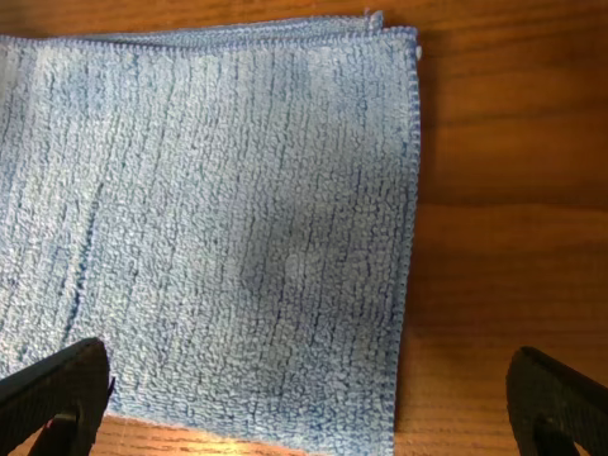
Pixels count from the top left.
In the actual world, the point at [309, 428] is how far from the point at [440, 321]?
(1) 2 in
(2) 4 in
1
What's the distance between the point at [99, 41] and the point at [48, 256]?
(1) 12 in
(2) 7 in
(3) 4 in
3
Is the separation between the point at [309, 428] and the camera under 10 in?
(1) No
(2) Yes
2
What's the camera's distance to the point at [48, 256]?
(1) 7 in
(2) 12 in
1
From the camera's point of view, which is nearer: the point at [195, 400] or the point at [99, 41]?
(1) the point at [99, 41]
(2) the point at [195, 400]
2
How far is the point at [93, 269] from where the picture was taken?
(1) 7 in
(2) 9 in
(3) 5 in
1
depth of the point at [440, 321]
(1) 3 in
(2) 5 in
2
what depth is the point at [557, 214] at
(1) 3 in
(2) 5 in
2
